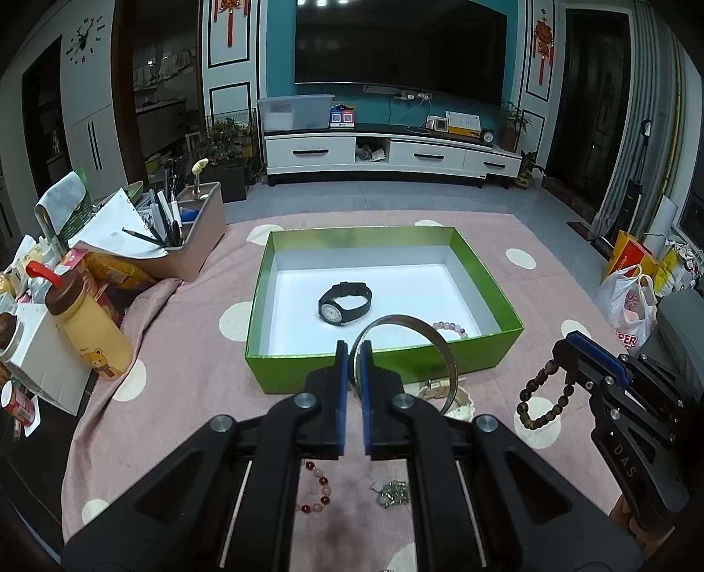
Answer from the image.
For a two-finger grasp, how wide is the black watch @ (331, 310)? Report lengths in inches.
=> My estimate is 3.0 in.
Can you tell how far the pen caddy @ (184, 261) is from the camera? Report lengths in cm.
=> Around 35.7 cm.
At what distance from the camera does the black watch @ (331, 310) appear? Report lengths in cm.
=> Somewhere near 32.6 cm.
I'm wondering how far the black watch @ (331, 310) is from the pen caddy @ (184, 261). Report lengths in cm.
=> Looks like 24.2 cm.
